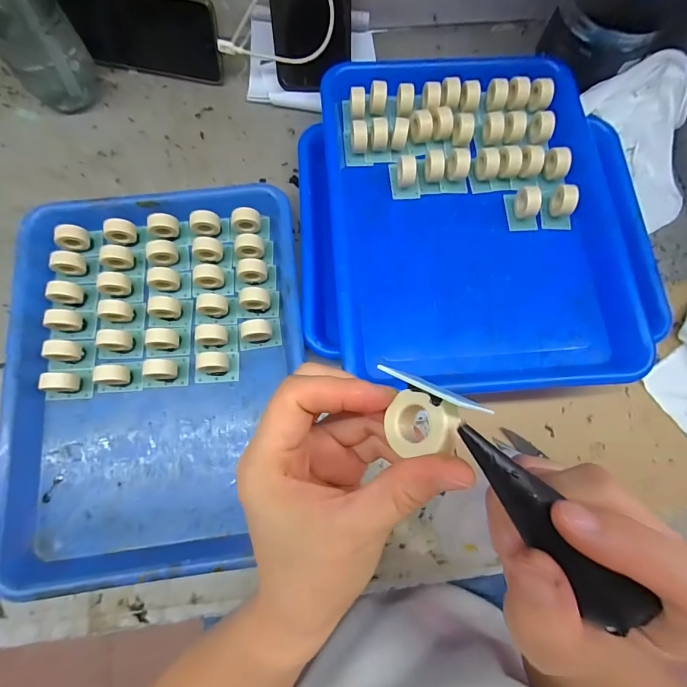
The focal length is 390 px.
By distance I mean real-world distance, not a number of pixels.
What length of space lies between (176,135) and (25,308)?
0.763 ft

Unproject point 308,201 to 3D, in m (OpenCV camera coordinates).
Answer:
(-0.033, -0.136, 0.370)

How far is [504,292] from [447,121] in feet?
0.56

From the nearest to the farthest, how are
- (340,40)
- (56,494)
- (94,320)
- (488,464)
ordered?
(488,464) → (56,494) → (94,320) → (340,40)

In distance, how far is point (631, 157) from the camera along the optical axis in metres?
0.42

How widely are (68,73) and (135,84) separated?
2.45 inches

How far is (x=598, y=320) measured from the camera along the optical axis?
338mm

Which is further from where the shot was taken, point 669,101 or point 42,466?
point 669,101

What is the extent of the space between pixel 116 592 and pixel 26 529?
86 mm

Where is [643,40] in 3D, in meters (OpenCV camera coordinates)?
(0.311, -0.314, 0.399)

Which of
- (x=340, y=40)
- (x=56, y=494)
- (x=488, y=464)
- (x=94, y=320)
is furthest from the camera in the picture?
(x=340, y=40)

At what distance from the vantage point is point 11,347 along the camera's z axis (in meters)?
0.32

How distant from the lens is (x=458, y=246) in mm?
359

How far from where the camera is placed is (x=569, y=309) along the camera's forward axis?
0.34 m

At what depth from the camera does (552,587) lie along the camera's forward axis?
0.12 meters

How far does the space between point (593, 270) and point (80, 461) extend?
0.48 m

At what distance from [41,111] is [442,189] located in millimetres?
436

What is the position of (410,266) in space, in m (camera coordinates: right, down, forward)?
(0.062, -0.071, 0.354)

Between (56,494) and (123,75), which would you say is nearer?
(56,494)

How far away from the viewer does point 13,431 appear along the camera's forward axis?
0.31 metres

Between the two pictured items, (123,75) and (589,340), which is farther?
(123,75)

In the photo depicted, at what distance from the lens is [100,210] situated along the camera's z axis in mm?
363

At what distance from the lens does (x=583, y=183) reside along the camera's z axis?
359 millimetres
